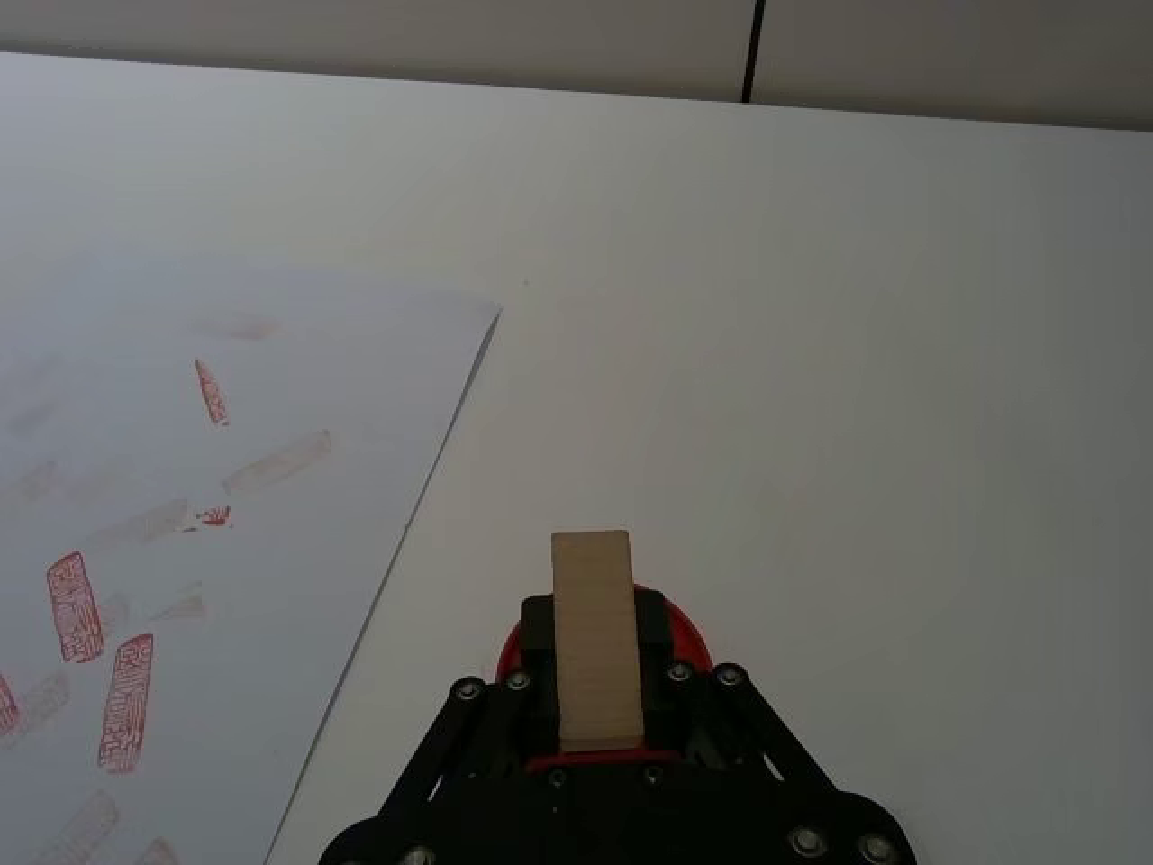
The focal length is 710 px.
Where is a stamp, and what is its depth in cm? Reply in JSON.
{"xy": [127, 710], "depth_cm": 22.1}
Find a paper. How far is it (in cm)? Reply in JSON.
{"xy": [226, 427], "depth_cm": 27.6}
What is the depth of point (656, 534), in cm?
24.6
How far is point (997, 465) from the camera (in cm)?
25.4
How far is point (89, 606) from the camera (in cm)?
24.0
